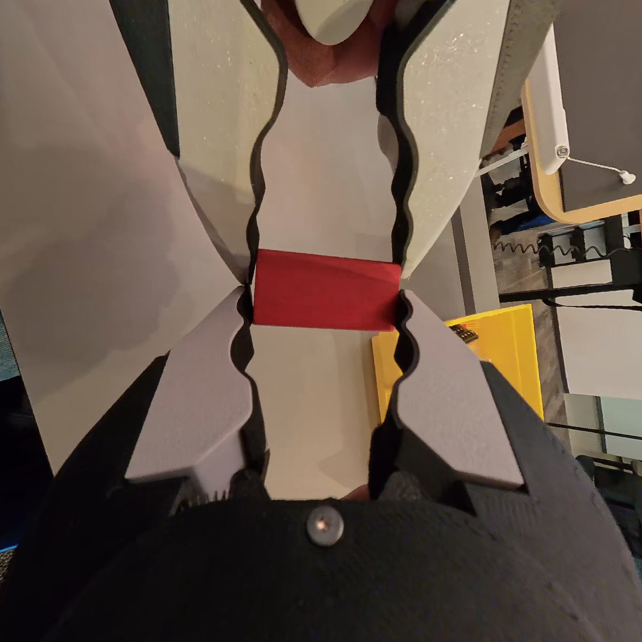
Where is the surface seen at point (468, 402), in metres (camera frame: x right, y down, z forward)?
(0.037, 0.021, 0.076)

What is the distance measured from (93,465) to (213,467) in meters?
0.024

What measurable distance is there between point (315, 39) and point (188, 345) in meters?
0.110

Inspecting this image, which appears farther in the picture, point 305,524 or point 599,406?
point 599,406

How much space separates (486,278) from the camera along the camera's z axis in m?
0.630

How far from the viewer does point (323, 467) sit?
0.298 m

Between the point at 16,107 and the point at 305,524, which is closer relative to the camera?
the point at 305,524

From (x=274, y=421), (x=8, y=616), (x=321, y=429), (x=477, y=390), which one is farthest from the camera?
(x=321, y=429)

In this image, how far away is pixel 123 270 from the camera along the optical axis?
0.643 feet

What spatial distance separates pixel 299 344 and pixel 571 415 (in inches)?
219.52

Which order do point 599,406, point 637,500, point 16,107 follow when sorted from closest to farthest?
point 16,107
point 637,500
point 599,406

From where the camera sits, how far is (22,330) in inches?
6.42

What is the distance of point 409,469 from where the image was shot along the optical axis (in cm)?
7.1

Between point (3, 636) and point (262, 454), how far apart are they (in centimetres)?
4.9

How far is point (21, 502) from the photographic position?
0.447m

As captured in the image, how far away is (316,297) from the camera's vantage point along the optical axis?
0.122 meters

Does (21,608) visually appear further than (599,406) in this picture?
No

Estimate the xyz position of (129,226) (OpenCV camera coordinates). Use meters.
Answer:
(-0.126, -0.062, 0.200)

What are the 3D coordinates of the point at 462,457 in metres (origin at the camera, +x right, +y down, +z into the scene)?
(0.030, 0.029, 0.064)

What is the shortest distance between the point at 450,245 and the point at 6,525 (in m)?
0.799

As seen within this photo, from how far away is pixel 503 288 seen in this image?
278.5cm

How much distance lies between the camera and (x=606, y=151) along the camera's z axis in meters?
0.325

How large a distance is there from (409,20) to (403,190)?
0.044 metres
